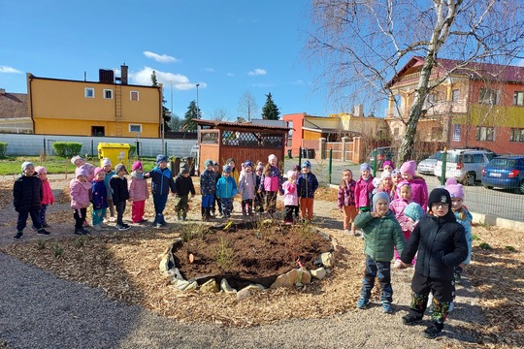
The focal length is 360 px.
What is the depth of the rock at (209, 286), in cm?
415.2
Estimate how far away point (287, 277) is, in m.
4.36
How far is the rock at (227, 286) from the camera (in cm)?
418.4
